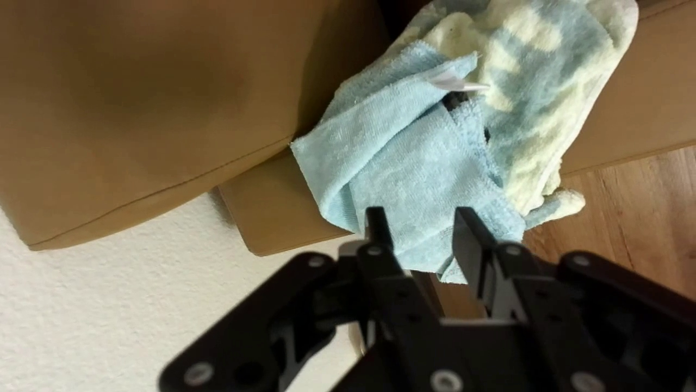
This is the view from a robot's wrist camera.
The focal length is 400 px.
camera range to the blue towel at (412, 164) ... 0.282 m
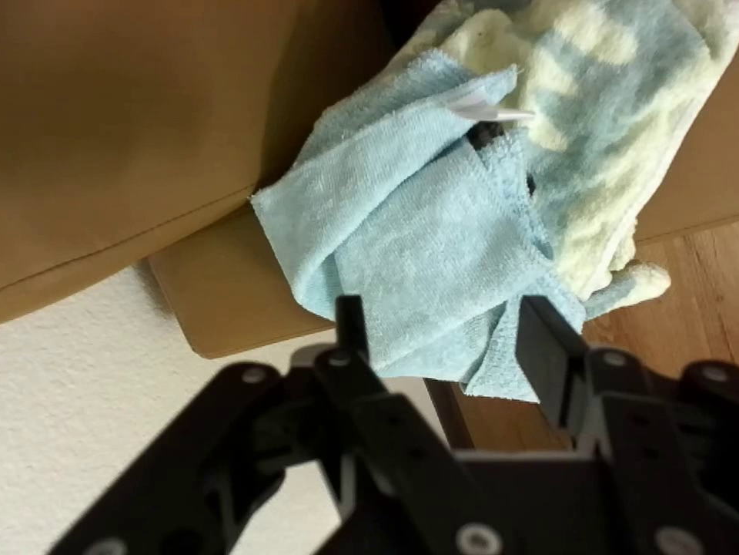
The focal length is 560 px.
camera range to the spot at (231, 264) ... 0.382 m
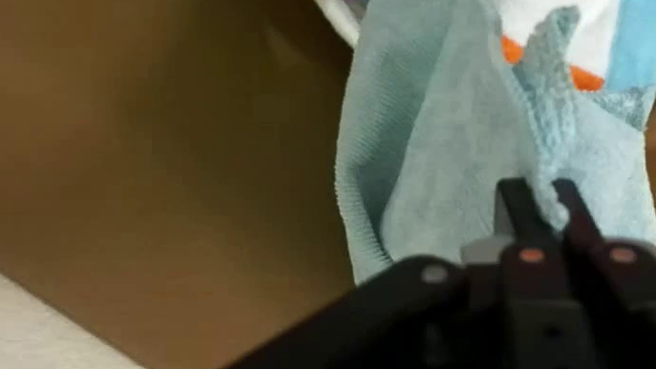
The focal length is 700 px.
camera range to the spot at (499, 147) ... 0.170 m
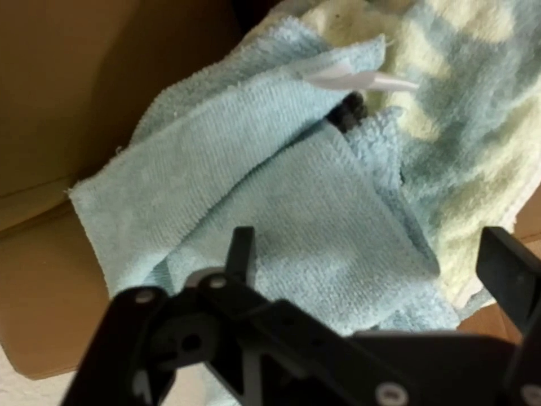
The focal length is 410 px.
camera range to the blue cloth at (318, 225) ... 0.159 m
